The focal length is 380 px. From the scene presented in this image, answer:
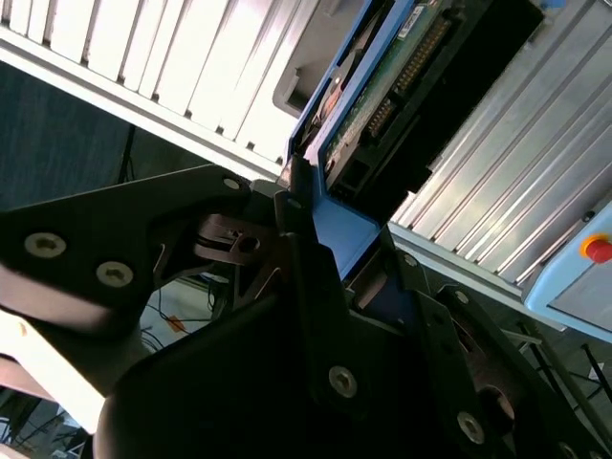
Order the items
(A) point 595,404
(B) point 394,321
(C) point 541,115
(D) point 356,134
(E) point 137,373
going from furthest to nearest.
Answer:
(A) point 595,404
(C) point 541,115
(D) point 356,134
(B) point 394,321
(E) point 137,373

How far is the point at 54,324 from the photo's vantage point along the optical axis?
0.216 ft

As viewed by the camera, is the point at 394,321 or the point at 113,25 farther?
the point at 113,25

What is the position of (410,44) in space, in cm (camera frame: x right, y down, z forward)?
(3.3, -5.7, 11.7)

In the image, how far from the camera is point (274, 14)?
38.4cm

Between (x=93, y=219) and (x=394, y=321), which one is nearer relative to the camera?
(x=93, y=219)

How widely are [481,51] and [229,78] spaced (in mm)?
355

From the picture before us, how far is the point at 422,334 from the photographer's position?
0.09 metres

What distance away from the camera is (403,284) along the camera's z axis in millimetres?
112

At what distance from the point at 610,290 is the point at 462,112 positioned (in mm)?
586

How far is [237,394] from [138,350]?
0.072 feet

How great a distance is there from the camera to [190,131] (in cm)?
44.6

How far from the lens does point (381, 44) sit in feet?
0.46

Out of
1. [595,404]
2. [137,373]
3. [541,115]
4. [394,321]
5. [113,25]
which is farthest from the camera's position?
[595,404]

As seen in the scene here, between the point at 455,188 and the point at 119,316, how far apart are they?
0.48 m

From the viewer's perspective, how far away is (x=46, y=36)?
39.5 centimetres

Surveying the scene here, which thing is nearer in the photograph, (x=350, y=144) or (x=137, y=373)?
(x=137, y=373)

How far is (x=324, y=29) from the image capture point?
38.5 centimetres

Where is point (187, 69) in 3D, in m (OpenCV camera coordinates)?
(-0.128, -0.172, 0.410)

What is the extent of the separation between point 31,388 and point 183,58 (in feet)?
1.30

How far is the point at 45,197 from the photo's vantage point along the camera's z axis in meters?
1.40

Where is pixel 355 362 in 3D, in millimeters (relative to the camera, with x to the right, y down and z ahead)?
(9, 25, 71)

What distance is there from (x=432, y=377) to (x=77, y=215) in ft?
0.26
